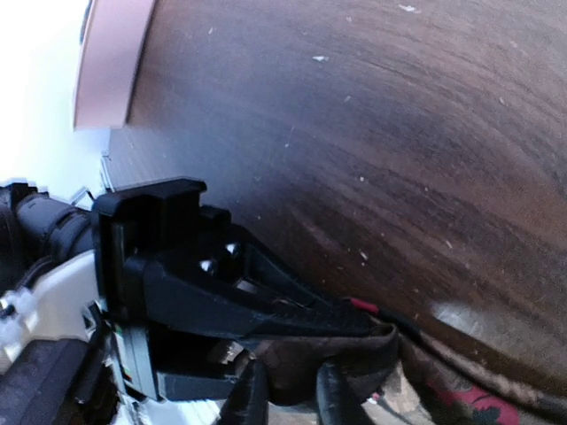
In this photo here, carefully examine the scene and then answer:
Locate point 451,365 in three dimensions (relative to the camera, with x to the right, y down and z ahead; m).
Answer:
(0.060, 0.056, 0.088)

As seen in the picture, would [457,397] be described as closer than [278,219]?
Yes

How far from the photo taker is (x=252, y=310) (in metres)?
0.090

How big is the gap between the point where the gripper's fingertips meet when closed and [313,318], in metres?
0.020

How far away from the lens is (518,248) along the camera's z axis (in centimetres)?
7.2

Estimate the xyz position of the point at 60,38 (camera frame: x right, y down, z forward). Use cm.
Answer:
(-42.7, -32.4, 38.6)

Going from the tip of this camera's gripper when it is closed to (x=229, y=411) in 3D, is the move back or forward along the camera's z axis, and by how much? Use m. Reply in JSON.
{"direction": "back", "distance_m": 0.031}

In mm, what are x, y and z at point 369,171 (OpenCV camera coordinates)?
(31, -15, 112)

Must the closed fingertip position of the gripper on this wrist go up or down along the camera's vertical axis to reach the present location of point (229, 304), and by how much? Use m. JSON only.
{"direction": "up", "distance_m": 0.025}

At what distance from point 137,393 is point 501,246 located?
6.45 inches

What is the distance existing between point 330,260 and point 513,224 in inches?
3.04

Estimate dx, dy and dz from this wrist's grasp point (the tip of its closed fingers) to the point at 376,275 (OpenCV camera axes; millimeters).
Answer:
(33, -29, 20)

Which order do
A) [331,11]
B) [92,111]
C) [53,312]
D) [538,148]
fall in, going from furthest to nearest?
1. [92,111]
2. [331,11]
3. [53,312]
4. [538,148]

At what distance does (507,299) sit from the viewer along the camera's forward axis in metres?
0.075

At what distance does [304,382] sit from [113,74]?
1.357 feet

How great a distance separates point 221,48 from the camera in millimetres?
185

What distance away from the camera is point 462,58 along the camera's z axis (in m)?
0.079

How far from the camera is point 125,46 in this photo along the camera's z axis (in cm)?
31.4

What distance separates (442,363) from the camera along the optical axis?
0.299ft

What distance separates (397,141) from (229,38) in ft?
0.465

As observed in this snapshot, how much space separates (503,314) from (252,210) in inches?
5.24

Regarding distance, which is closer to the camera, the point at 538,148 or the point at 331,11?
the point at 538,148

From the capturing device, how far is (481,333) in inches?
3.19

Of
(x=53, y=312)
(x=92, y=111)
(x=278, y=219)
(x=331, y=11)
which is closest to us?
(x=53, y=312)

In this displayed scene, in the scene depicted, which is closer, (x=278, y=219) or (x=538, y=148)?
(x=538, y=148)

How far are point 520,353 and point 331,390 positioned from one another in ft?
0.211

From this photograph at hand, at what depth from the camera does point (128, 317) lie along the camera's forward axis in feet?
0.317
